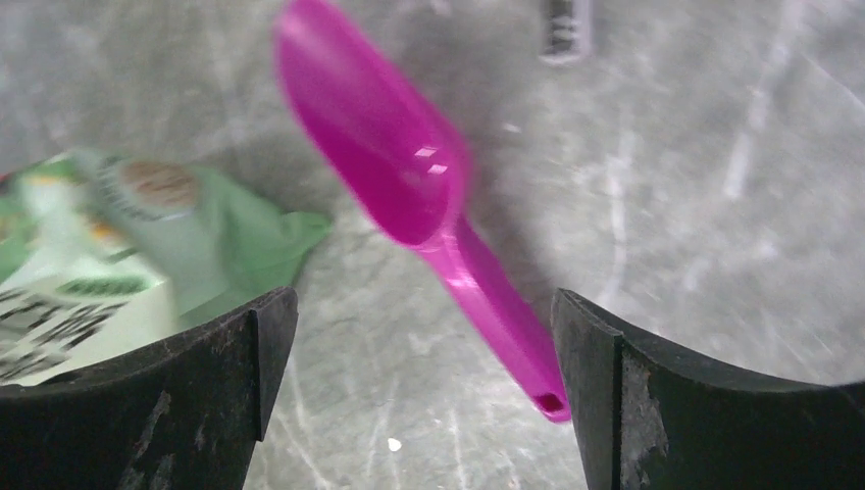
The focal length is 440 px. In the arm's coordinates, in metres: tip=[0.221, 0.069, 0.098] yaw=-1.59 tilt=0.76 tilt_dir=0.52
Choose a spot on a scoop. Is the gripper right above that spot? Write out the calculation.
Scoop: at (392, 145)
Spot straight below the gripper: (482, 258)
Offset right in the picture ~ -0.045 m
Offset up in the picture ~ 0.049 m
Picture right, in the arm's axes = (cos(yaw), sin(yaw)) = (cos(-1.59), sin(-1.59)) = (-0.019, -1.000)
Picture up, in the arm's axes = (-sin(yaw), cos(yaw)) = (1.000, -0.019)
Move = offset right * picture right + offset up * picture up = -0.045 * (-0.019, -1.000) + 0.049 * (1.000, -0.019) = (0.050, 0.044) m
New position = tip + move = (0.221, 0.069) + (0.050, 0.044) = (0.271, 0.113) m
Length of the move = sqrt(0.050**2 + 0.044**2) = 0.067 m
Lined up (within 0.02 m)? 0.067 >= 0.02, so no
